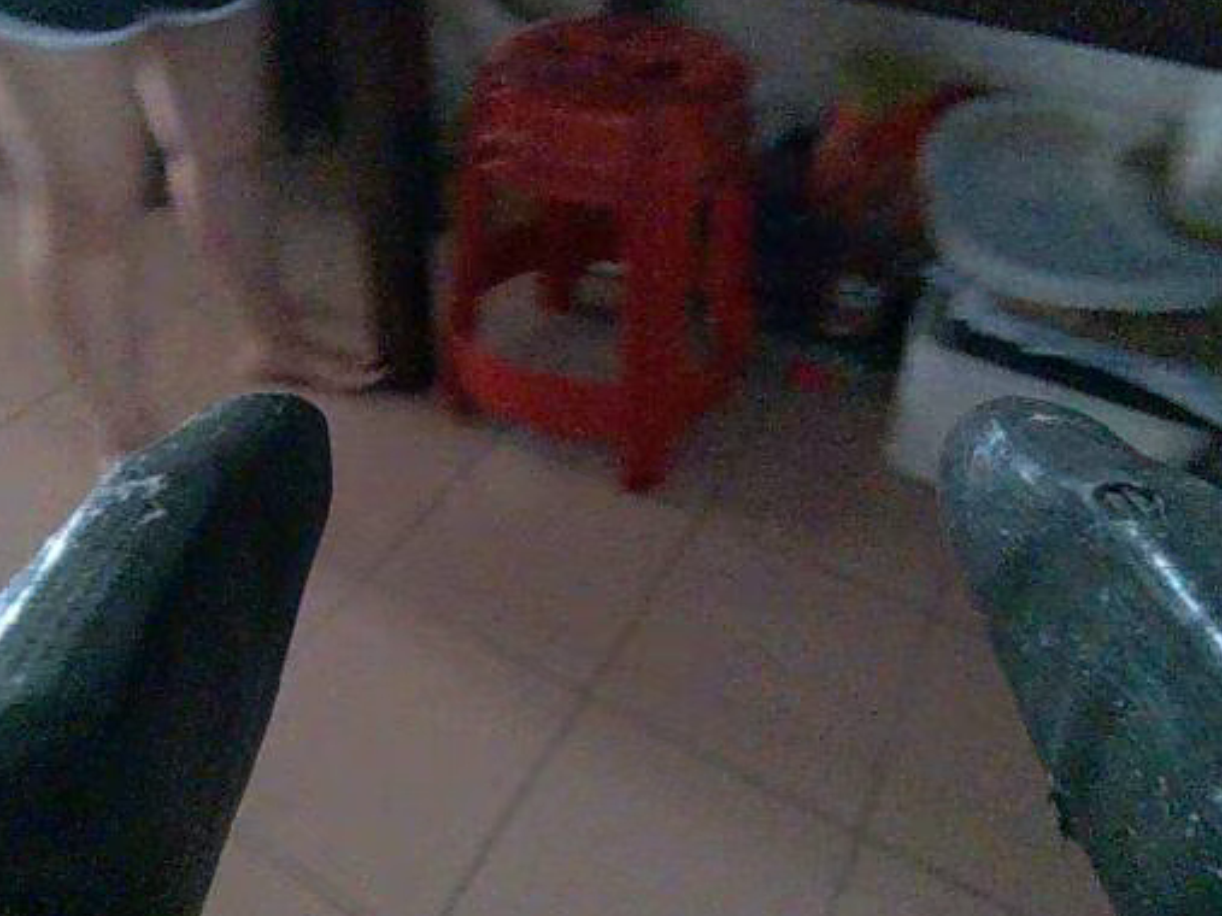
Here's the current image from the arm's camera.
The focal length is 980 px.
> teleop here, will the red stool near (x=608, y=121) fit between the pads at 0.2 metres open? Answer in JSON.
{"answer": false}
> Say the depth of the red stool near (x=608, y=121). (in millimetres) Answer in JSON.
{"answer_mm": 904}
